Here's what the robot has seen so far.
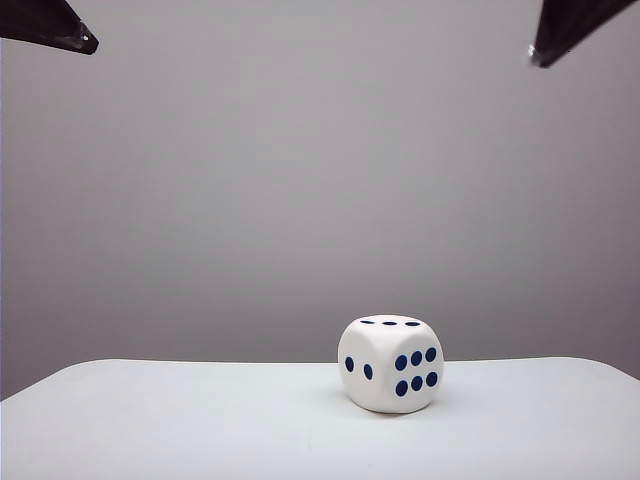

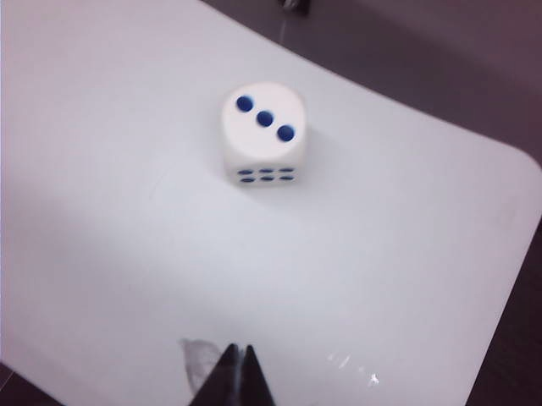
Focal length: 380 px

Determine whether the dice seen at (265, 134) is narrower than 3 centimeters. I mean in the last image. No.
